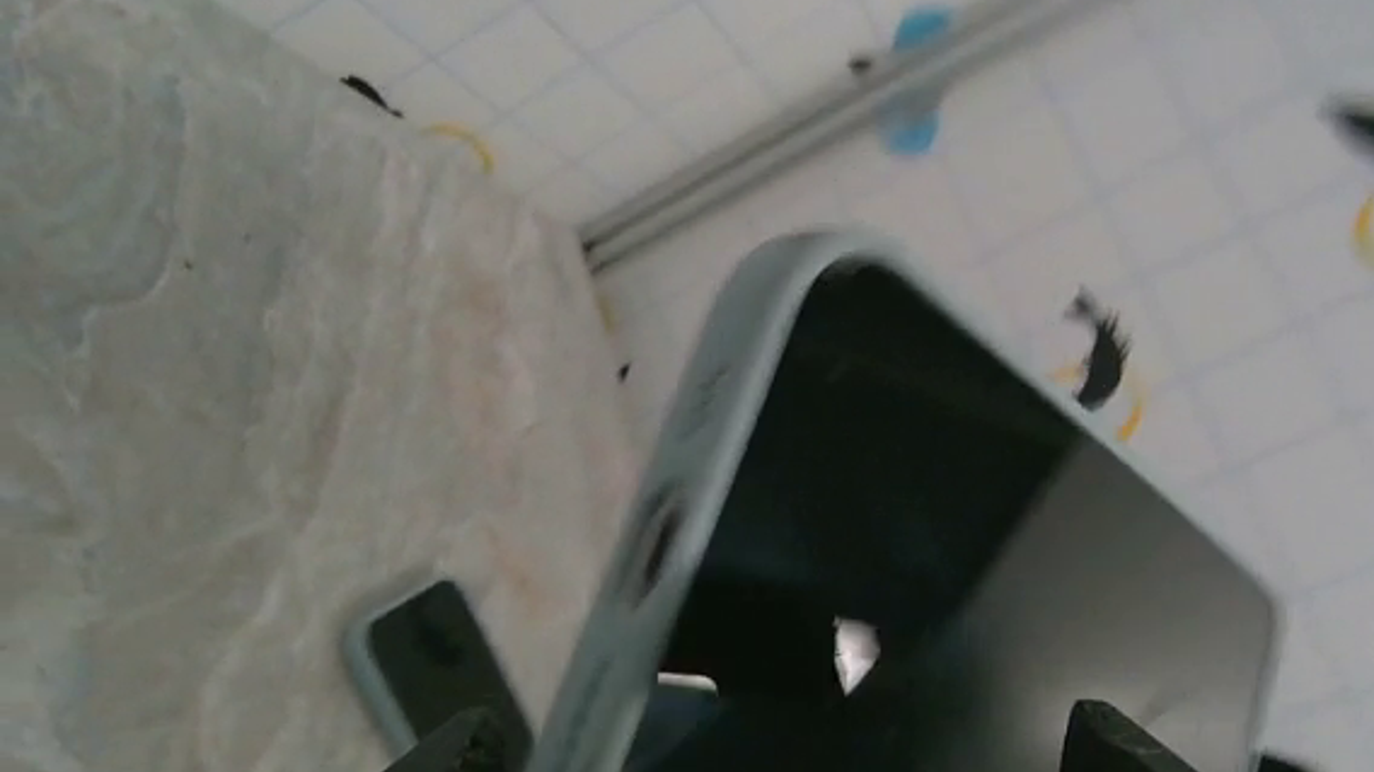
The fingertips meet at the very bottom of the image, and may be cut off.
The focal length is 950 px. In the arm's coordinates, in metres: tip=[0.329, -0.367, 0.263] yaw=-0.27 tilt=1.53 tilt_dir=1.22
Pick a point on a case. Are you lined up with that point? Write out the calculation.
Case: at (799, 572)
Going straight down, the gripper lands at: (784, 757)
Offset right in the image ≈ -0.017 m
Offset up in the image ≈ 0.005 m
Image right, in the arm's axes = (cos(yaw), sin(yaw)) = (cos(-0.27), sin(-0.27)) = (0.964, -0.267)
Image up, in the arm's axes = (-sin(yaw), cos(yaw)) = (0.267, 0.964)
Move = offset right × image right + offset up × image up = -0.017 × (0.964, -0.267) + 0.005 × (0.267, 0.964) = (-0.015, 0.009) m
New position = tip + move = (0.329, -0.367) + (-0.015, 0.009) = (0.314, -0.358) m
Distance to move = √((-0.015)² + 0.009²) = 0.017 m
Lined up (within 0.02 m)? 0.017 < 0.02, so yes
